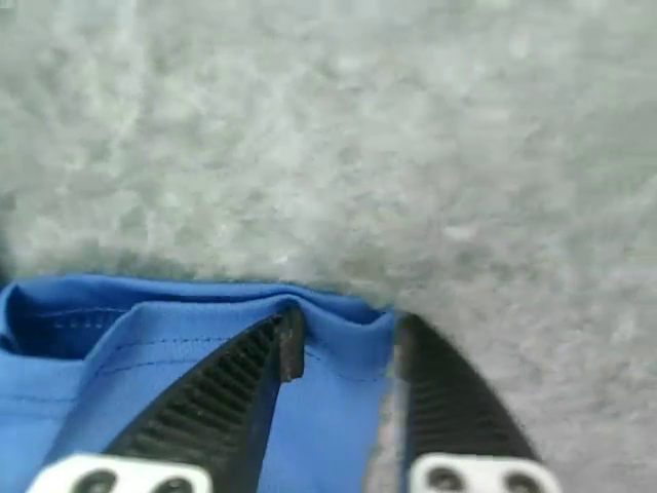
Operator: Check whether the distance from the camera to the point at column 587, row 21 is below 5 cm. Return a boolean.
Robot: false
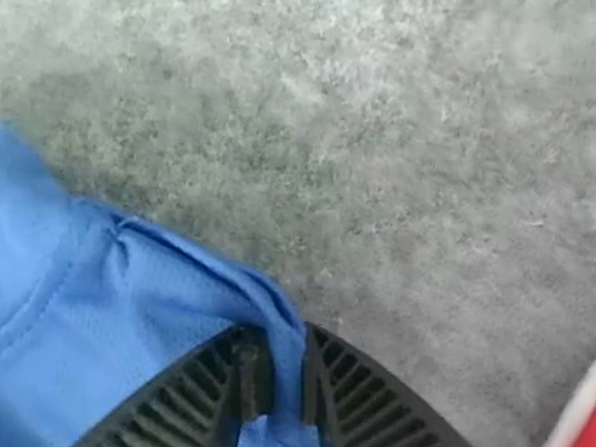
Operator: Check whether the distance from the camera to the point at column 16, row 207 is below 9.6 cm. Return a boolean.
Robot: false
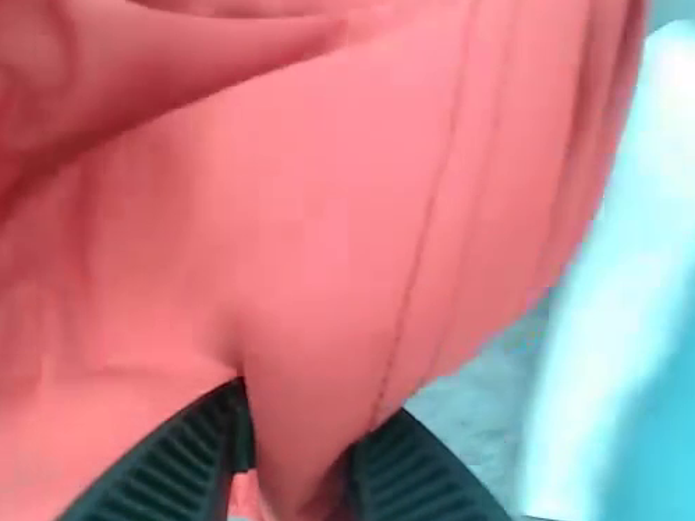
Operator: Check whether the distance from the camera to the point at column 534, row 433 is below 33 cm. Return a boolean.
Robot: true
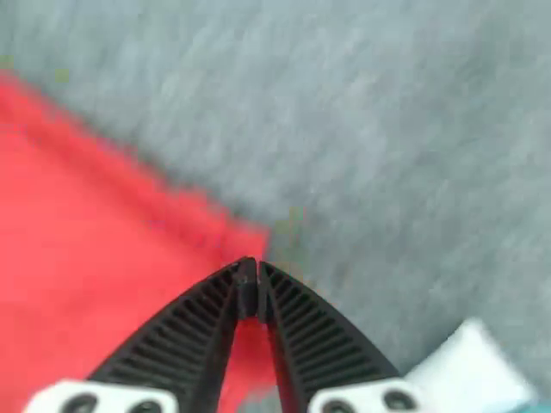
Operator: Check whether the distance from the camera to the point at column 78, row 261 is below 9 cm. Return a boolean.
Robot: false
